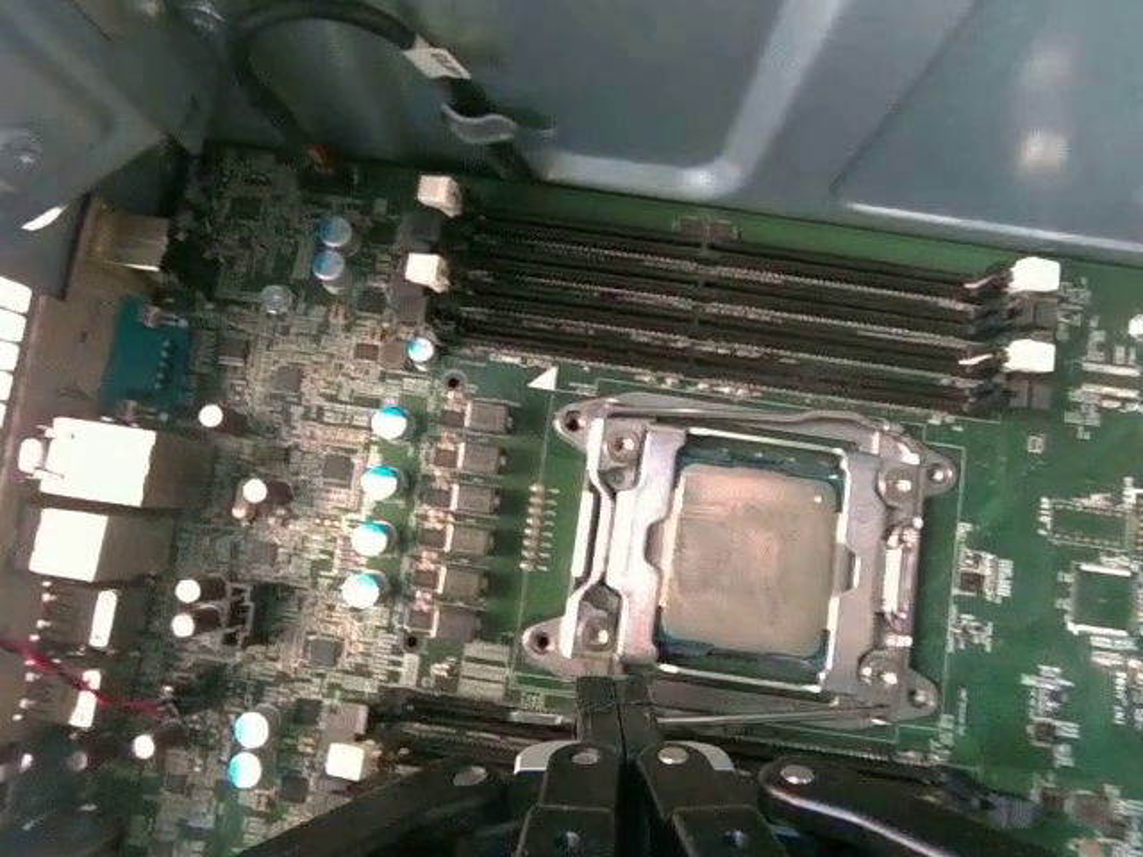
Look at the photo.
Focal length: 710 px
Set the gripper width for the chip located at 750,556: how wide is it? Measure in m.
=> 0.041
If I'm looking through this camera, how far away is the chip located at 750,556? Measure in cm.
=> 17.0
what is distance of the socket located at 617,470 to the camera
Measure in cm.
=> 17.8
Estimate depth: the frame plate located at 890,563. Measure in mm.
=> 173
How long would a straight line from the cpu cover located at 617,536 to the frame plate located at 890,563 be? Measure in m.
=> 0.067
